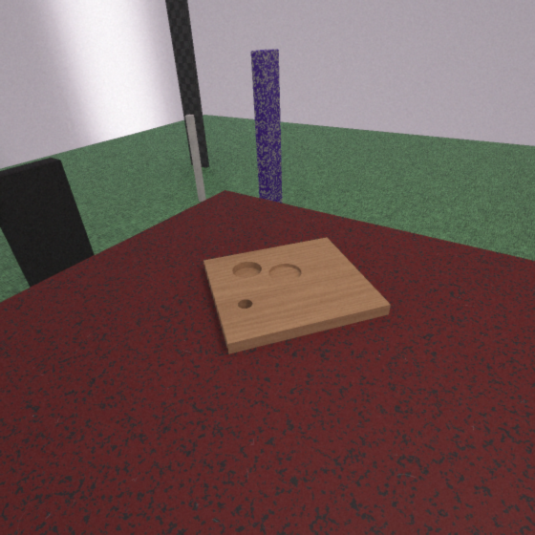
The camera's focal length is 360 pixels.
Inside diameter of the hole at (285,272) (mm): 34 mm
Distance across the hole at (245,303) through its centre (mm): 14 mm
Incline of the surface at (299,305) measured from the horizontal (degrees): 0 degrees
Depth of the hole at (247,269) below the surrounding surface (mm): 8 mm
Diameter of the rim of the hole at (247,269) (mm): 31 mm
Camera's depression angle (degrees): 33 degrees
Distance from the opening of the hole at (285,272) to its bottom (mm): 4 mm
